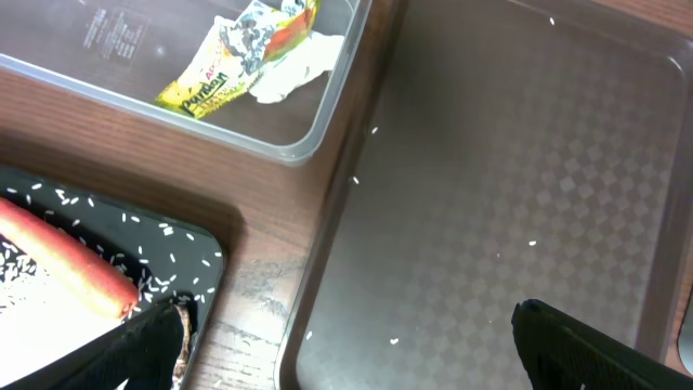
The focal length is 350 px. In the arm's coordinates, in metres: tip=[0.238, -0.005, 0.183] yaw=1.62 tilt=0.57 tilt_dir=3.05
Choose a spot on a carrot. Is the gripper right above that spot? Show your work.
Carrot: at (85, 274)
Going straight down, the gripper lands at: (326, 262)
Gap right in the picture ≈ -0.170 m
Gap up in the picture ≈ -0.008 m
Picture right, in the arm's axes = (cos(yaw), sin(yaw)) = (cos(1.62), sin(1.62)) = (-0.049, 0.999)
Picture up, in the arm's axes = (-sin(yaw), cos(yaw)) = (-0.999, -0.049)
Move = gap right × picture right + gap up × picture up = -0.170 × (-0.049, 0.999) + (-0.008) × (-0.999, -0.049) = (0.016, -0.169) m
Goal = tip + move = (0.238, -0.005) + (0.016, -0.169) = (0.254, -0.174) m
Distance to move = √(0.016² + (-0.169)²) = 0.170 m
Lined up (within 0.02 m)? 0.170 ≥ 0.02, so no
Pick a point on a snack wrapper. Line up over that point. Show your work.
Snack wrapper: at (246, 42)
Going straight down, the gripper lands at: (326, 262)
Gap right in the picture ≈ -0.062 m
Gap up in the picture ≈ 0.161 m
Picture right, in the arm's axes = (cos(yaw), sin(yaw)) = (cos(1.62), sin(1.62)) = (-0.049, 0.999)
Picture up, in the arm's axes = (-sin(yaw), cos(yaw)) = (-0.999, -0.049)
Move = gap right × picture right + gap up × picture up = -0.062 × (-0.049, 0.999) + 0.161 × (-0.999, -0.049) = (-0.158, -0.070) m
Goal = tip + move = (0.238, -0.005) + (-0.158, -0.070) = (0.080, -0.075) m
Distance to move = √((-0.158)² + (-0.070)²) = 0.173 m
Lined up before the move (within 0.02 m)? 0.173 ≥ 0.02, so no
